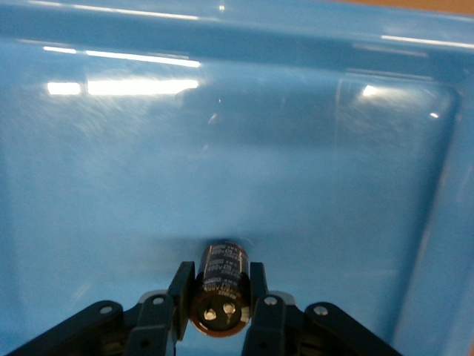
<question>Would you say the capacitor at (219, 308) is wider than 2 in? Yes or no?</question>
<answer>No</answer>
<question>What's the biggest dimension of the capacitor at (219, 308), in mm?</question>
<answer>51</answer>
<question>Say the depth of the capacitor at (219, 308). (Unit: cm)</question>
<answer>13.1</answer>
